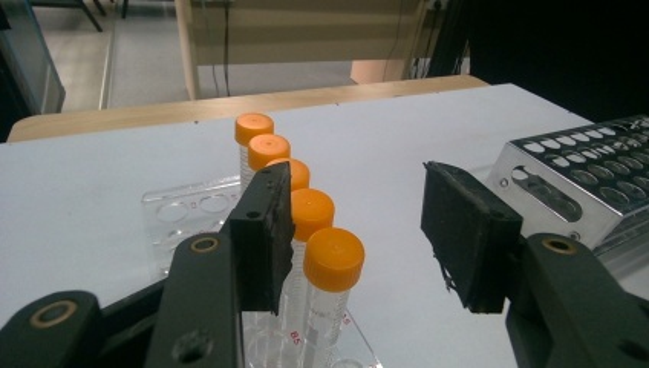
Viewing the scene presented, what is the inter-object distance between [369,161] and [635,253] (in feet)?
0.87

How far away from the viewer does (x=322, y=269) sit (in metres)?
0.11

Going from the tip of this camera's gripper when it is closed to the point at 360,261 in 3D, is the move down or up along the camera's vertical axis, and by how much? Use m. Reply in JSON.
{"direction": "down", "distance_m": 0.024}

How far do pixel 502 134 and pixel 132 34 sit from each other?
3.22 meters

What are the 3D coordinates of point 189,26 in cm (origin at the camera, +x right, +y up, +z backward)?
(-56.1, 65.2, -137.2)

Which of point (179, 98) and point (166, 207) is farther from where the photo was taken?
point (179, 98)

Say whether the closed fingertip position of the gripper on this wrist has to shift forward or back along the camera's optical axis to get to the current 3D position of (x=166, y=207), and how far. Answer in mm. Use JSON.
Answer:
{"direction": "forward", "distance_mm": 79}

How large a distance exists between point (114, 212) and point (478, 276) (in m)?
0.29

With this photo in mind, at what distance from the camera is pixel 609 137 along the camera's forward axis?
12.93 inches

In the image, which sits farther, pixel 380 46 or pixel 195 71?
pixel 380 46

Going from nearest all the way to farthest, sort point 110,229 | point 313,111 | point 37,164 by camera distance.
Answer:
1. point 110,229
2. point 37,164
3. point 313,111

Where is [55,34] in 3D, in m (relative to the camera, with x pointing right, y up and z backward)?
(-2.090, 1.164, -2.569)

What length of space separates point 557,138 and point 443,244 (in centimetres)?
29.9

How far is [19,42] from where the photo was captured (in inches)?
47.13

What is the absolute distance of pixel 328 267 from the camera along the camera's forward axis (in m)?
0.11

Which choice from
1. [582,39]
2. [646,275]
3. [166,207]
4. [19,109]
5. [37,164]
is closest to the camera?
[166,207]

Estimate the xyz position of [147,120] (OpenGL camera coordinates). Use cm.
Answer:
(-23.0, 8.3, -43.2)

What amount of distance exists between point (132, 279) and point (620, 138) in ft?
1.49

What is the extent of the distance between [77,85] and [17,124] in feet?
6.39

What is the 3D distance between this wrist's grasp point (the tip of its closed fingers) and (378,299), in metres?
0.15

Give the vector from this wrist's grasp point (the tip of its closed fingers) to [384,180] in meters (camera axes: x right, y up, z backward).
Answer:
(0.055, 0.006, -0.245)

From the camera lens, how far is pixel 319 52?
162.5cm

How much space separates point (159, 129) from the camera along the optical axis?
1.256 ft

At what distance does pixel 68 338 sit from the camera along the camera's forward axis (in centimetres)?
4.9

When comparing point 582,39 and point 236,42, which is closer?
point 582,39

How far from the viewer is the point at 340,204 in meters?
0.32

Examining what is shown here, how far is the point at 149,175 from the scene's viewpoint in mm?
319
